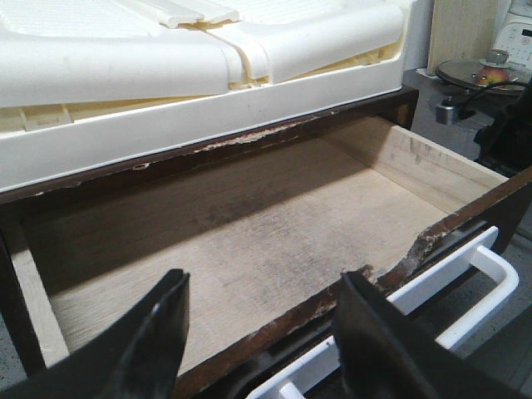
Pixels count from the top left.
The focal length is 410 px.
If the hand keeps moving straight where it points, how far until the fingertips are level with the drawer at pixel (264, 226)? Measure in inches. 8.0 inches
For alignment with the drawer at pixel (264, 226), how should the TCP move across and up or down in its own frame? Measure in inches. 0.1 inches to the right / 3.1 inches down
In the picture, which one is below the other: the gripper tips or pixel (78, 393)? pixel (78, 393)
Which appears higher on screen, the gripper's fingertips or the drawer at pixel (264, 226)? the drawer at pixel (264, 226)
